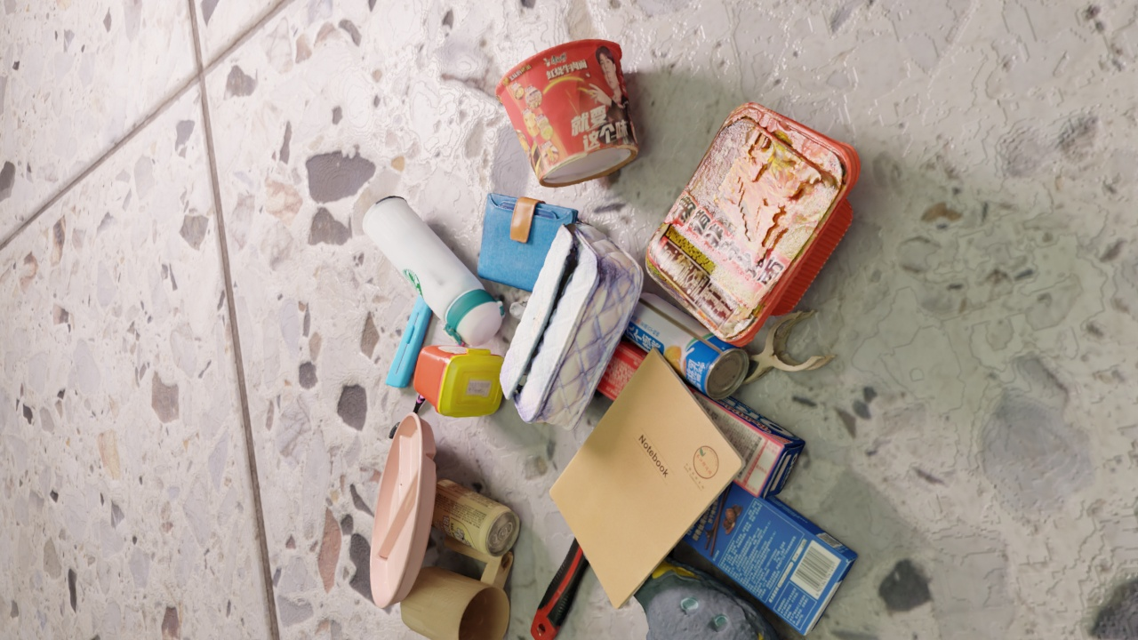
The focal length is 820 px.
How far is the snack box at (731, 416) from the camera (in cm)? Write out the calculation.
Endpoints: (608, 365), (789, 474)
True size ≈ 20.3 cm
Apparent size = √((789 − 608)² + (474 − 365)²) = 211 px
Distance = focal length × true size / apparent size = 820 × 20.3 / 211 = 78.9 cm
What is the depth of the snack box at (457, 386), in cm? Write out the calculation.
Endpoints: (412, 382), (500, 382)
True size ≈ 10.3 cm
Apparent size = 500 − 412 = 88 px
Distance = focal length × true size / apparent size = 820 × 10.3 / 88 = 96.0 cm
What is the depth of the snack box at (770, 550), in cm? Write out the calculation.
Endpoints: (713, 502), (833, 597)
True size ≈ 14.1 cm
Apparent size = √((833 − 713)² + (597 − 502)²) = 153 px
Distance = focal length × true size / apparent size = 820 × 14.1 / 153 = 75.6 cm
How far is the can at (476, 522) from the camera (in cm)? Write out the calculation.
Endpoints: (434, 498), (517, 538)
True size ≈ 10.8 cm
Apparent size = √((517 − 434)² + (538 − 498)²) = 92 px
Distance = focal length × true size / apparent size = 820 × 10.8 / 92 = 96.3 cm
